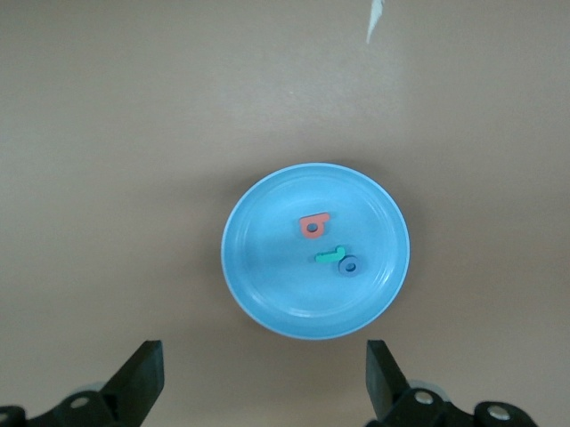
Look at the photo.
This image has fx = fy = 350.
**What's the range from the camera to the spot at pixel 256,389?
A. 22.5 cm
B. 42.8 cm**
B. 42.8 cm

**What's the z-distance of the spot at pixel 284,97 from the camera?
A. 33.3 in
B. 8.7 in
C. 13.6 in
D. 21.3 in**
C. 13.6 in

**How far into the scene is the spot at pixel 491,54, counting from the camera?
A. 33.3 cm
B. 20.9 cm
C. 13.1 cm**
A. 33.3 cm

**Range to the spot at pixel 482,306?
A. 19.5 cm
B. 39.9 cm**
B. 39.9 cm

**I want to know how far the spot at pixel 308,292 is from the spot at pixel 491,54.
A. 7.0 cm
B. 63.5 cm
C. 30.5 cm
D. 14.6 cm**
C. 30.5 cm

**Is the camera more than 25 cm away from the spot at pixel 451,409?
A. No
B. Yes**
A. No

